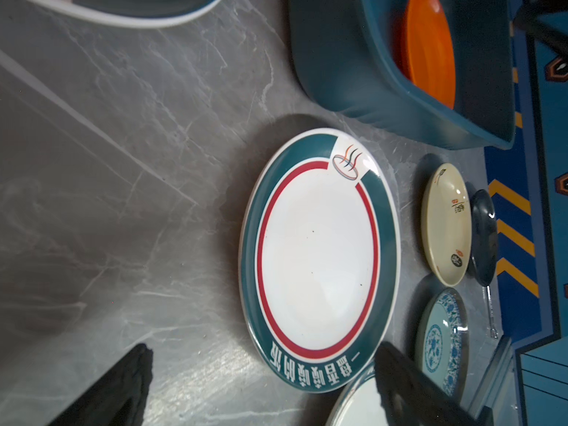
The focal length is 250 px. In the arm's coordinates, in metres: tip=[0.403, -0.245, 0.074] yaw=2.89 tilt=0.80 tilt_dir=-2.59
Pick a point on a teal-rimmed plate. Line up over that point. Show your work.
Teal-rimmed plate: pixel (320, 242)
Spot straight below the gripper: (200, 316)
Error right in the picture ≈ 0.100 m
Error up in the picture ≈ 0.039 m
Picture right, in the arm's axes = (cos(yaw), sin(yaw)) = (cos(2.89), sin(2.89)) = (-0.969, 0.249)
Picture up, in the arm's axes = (-sin(yaw), cos(yaw)) = (-0.249, -0.969)
Move = error right × picture right + error up × picture up = 0.100 × (-0.969, 0.249) + 0.039 × (-0.249, -0.969) = (-0.107, -0.013) m
New position = tip + move = (0.403, -0.245) + (-0.107, -0.013) = (0.296, -0.258) m
Length of the move = √((-0.107)² + (-0.013)²) = 0.108 m
Already lined up (within 0.02 m)? 0.108 ≥ 0.02, so no
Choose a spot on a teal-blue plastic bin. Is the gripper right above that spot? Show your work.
Teal-blue plastic bin: pixel (342, 32)
Spot straight below the gripper: (200, 316)
Error right in the picture ≈ 0.059 m
Error up in the picture ≈ 0.152 m
Picture right, in the arm's axes = (cos(yaw), sin(yaw)) = (cos(2.89), sin(2.89)) = (-0.969, 0.249)
Picture up, in the arm's axes = (-sin(yaw), cos(yaw)) = (-0.249, -0.969)
Move = error right × picture right + error up × picture up = 0.059 × (-0.969, 0.249) + 0.152 × (-0.249, -0.969) = (-0.095, -0.133) m
New position = tip + move = (0.403, -0.245) + (-0.095, -0.133) = (0.308, -0.378) m
Length of the move = √((-0.095)² + (-0.133)²) = 0.163 m
Lined up (within 0.02 m)? 0.163 ≥ 0.02, so no
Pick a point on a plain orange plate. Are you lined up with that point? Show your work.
Plain orange plate: pixel (428, 49)
Spot straight below the gripper: (200, 316)
Error right in the picture ≈ 0.304 m
Error up in the picture ≈ 0.274 m
Picture right, in the arm's axes = (cos(yaw), sin(yaw)) = (cos(2.89), sin(2.89)) = (-0.969, 0.249)
Picture up, in the arm's axes = (-sin(yaw), cos(yaw)) = (-0.249, -0.969)
Move = error right × picture right + error up × picture up = 0.304 × (-0.969, 0.249) + 0.274 × (-0.249, -0.969) = (-0.363, -0.190) m
New position = tip + move = (0.403, -0.245) + (-0.363, -0.190) = (0.040, -0.435) m
Length of the move = √((-0.363)² + (-0.190)²) = 0.410 m
Lined up (within 0.02 m)? 0.410 ≥ 0.02, so no
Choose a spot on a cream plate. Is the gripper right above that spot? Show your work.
Cream plate: pixel (445, 202)
Spot straight below the gripper: (200, 316)
Error right in the picture ≈ 0.372 m
Error up in the picture ≈ 0.090 m
Picture right, in the arm's axes = (cos(yaw), sin(yaw)) = (cos(2.89), sin(2.89)) = (-0.969, 0.249)
Picture up, in the arm's axes = (-sin(yaw), cos(yaw)) = (-0.249, -0.969)
Move = error right × picture right + error up × picture up = 0.372 × (-0.969, 0.249) + 0.090 × (-0.249, -0.969) = (-0.383, 0.005) m
New position = tip + move = (0.403, -0.245) + (-0.383, 0.005) = (0.020, -0.240) m
Length of the move = √((-0.383)² + 0.005²) = 0.383 m
Lined up (within 0.02 m)? 0.383 ≥ 0.02, so no
